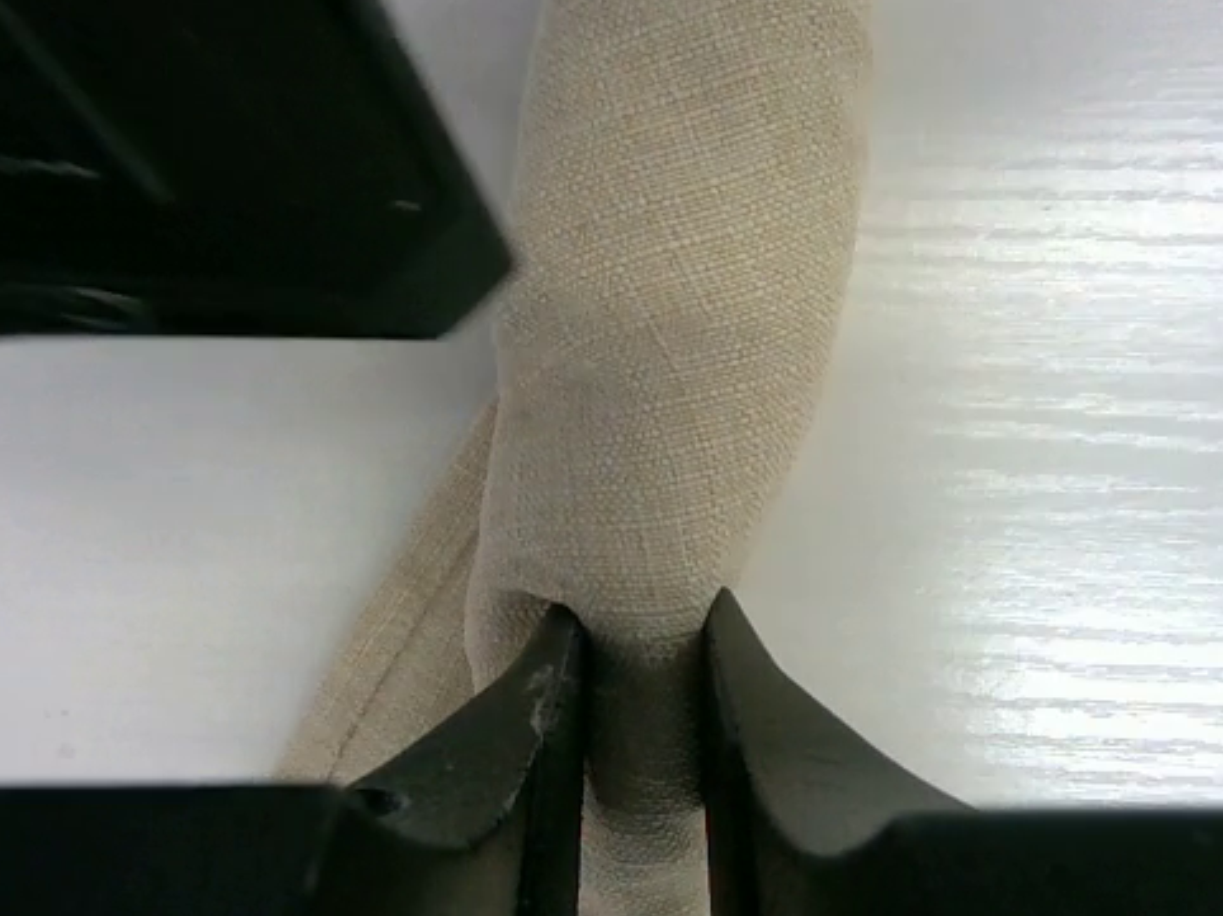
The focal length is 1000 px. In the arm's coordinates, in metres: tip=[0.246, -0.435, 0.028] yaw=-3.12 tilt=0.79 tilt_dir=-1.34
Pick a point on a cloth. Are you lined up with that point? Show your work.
Cloth: pixel (693, 117)
Going straight down, the gripper lands at: (665, 588)
Gap right in the image ≈ 0.011 m
Gap up in the image ≈ 0.068 m
Image right, in the arm's axes = (cos(yaw), sin(yaw)) = (cos(-3.12), sin(-3.12)) = (-1.000, -0.022)
Image up, in the arm's axes = (-sin(yaw), cos(yaw)) = (0.022, -1.000)
Move = gap right × image right + gap up × image up = 0.011 × (-1.000, -0.022) + 0.068 × (0.022, -1.000) = (-0.010, -0.068) m
Target = tip + move = (0.246, -0.435) + (-0.010, -0.068) = (0.236, -0.503) m
Distance to move = √((-0.010)² + (-0.068)²) = 0.069 m
Lined up (within 0.02 m)? 0.069 ≥ 0.02, so no
